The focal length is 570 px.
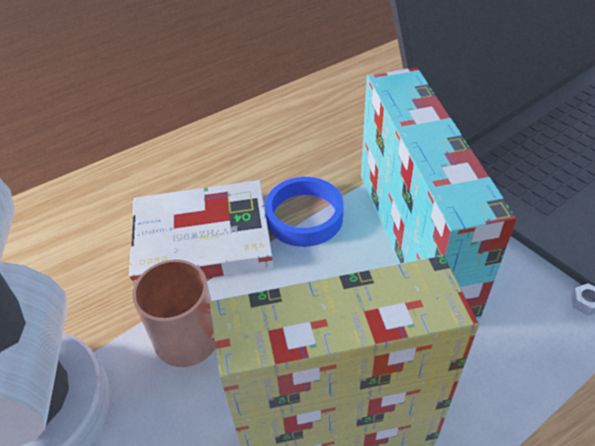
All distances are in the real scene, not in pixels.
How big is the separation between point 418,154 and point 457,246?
0.096 m

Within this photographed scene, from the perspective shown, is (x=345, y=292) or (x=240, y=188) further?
(x=240, y=188)

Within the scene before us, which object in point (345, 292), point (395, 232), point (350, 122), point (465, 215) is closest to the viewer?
point (345, 292)

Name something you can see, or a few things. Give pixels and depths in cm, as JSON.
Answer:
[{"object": "box", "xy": [346, 357], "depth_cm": 34.9}, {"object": "nut", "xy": [591, 295], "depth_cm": 58.9}, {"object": "mug", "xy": [174, 298], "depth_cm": 57.9}]

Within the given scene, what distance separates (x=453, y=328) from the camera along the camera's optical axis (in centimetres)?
35.2

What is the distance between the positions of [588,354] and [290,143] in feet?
1.412

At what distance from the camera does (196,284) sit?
0.557 meters

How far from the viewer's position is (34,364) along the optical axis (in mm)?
422

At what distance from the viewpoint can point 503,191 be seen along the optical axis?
2.238 ft

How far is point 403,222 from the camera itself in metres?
0.585

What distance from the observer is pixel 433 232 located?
1.655 ft

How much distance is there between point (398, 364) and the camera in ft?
1.217

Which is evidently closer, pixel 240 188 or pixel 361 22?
pixel 240 188

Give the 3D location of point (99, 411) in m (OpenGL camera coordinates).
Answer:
(-0.179, -0.171, -0.505)

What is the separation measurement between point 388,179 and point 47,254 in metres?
0.406

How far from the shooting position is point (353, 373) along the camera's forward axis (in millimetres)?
367

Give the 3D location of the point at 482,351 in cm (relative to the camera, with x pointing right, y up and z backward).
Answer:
(17.8, -12.4, -55.7)

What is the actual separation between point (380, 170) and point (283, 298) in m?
0.301
